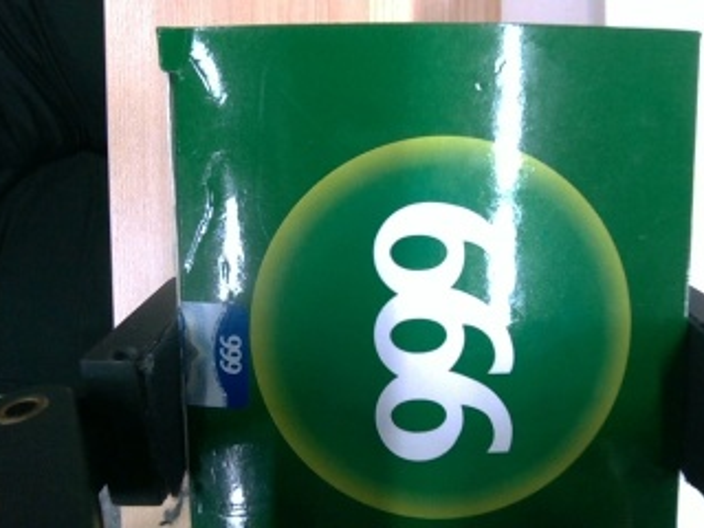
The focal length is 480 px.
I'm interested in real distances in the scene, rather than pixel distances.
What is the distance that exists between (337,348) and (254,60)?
43 millimetres

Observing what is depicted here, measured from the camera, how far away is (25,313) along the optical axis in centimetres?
35.7

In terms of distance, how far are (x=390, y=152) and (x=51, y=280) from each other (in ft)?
1.209

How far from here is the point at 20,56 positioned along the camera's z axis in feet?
1.239

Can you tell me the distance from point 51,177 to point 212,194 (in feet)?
1.245

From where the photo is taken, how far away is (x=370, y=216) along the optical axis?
0.230ft

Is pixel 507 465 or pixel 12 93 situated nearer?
pixel 507 465

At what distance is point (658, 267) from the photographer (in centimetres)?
7.0

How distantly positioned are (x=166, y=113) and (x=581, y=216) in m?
0.239

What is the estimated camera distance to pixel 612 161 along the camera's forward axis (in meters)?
0.068

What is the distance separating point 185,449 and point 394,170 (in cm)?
5.5

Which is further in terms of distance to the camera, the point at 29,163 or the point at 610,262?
the point at 29,163

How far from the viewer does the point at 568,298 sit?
7.0 cm

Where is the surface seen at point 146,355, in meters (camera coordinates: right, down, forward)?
(-0.028, 0.013, 0.067)

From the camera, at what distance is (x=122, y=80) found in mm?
254

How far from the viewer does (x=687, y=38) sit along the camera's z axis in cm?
6.6

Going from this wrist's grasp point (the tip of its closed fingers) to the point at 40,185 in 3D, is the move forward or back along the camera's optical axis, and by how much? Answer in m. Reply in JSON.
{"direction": "forward", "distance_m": 0.263}

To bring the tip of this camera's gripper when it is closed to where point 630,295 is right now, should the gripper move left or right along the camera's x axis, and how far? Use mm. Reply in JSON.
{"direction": "right", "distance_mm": 27}

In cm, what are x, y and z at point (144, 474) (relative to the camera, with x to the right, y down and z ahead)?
(-3.0, 3.0, 7.0)

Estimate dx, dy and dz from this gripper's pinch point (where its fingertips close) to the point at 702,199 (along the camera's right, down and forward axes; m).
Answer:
(0.184, -0.043, 0.147)

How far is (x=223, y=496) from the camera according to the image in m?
0.078

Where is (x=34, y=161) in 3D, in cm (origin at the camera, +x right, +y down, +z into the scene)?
(-24.4, -7.9, 38.1)

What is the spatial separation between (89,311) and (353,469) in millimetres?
341

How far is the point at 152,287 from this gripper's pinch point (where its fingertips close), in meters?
0.192

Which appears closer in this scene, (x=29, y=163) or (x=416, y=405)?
(x=416, y=405)
